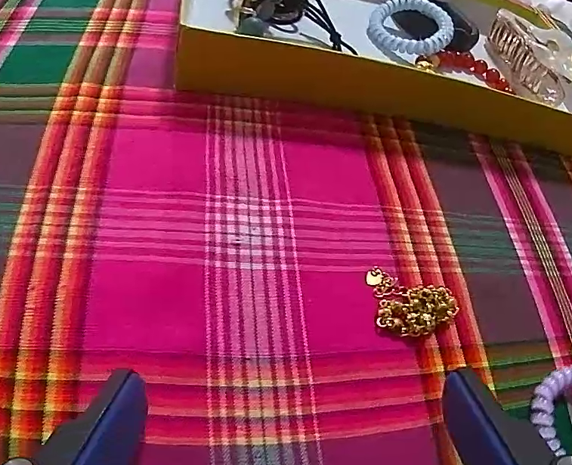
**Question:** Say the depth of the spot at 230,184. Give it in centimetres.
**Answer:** 17.9 cm

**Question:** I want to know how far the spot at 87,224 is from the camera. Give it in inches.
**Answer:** 6.0 in

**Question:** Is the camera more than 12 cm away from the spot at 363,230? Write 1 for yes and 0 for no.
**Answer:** 1

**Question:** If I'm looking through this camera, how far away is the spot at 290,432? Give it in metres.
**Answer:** 0.130 m

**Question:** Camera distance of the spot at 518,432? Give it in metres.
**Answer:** 0.082 m

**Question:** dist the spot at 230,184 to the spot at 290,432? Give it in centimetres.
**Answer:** 9.5 cm

